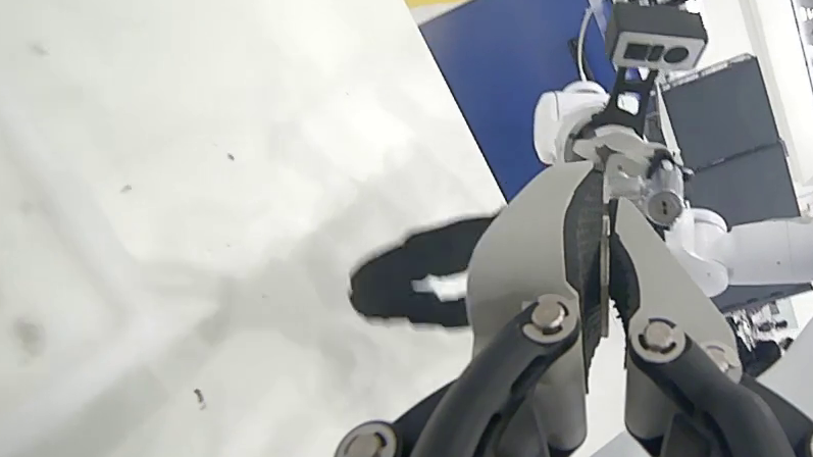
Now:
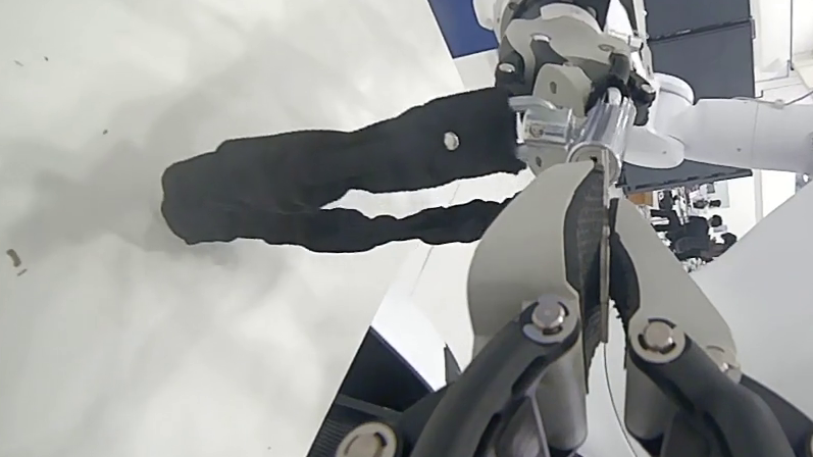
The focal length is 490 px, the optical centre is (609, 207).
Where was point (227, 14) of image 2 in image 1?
[345, 201]
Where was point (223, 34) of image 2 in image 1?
[343, 215]
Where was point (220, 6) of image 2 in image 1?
[341, 195]
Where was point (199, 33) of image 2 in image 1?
[326, 216]
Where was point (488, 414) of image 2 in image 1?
on the gripper
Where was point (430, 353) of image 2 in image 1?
out of view
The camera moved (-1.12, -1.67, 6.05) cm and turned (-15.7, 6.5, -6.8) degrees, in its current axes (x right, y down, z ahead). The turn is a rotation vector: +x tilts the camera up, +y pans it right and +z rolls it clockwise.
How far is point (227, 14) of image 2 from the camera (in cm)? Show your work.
Match in image 1: (345, 201)
Lens distortion: too large to triangulate
Depth ≈ 32.2 cm
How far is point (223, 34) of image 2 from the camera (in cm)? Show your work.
Match in image 1: (343, 215)
Lens distortion: too large to triangulate
Depth ≈ 31.7 cm
